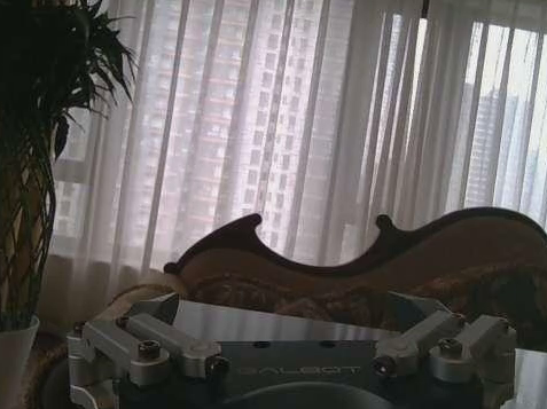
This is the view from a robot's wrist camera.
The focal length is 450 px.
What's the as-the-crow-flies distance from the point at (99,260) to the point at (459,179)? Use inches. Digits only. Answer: 80.6
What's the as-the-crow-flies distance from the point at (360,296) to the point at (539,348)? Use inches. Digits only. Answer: 25.1
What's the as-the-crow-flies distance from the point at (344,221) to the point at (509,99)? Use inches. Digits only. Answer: 46.5
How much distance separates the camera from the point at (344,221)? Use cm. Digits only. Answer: 251.0
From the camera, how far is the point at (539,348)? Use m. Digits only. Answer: 1.614
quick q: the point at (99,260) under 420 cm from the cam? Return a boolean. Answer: True
